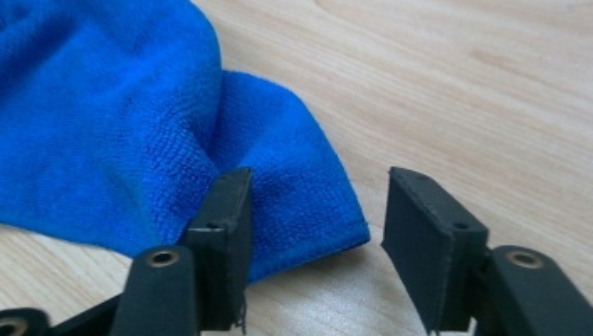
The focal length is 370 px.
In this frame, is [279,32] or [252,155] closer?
[252,155]

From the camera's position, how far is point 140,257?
6.6cm

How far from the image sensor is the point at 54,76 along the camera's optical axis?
17.4 cm

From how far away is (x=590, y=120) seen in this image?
15.1 cm

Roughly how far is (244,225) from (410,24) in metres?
0.16

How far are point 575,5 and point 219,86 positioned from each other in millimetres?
187

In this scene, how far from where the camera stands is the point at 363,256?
125 millimetres

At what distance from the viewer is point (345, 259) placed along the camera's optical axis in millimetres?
124

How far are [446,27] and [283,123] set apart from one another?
0.11 meters

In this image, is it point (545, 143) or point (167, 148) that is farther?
point (545, 143)

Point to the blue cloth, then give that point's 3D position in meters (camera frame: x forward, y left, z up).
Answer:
(83, 115), at (0.162, 0.096, 0.024)

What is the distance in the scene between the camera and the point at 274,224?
108mm

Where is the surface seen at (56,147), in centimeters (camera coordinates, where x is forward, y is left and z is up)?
(15.7, 10.6, 0.9)

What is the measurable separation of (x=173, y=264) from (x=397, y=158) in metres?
0.11

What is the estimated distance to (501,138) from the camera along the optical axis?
149 mm

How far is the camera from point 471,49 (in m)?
0.18

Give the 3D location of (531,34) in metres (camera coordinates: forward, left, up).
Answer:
(0.181, -0.115, 0.066)

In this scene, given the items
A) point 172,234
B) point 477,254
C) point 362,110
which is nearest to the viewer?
point 477,254
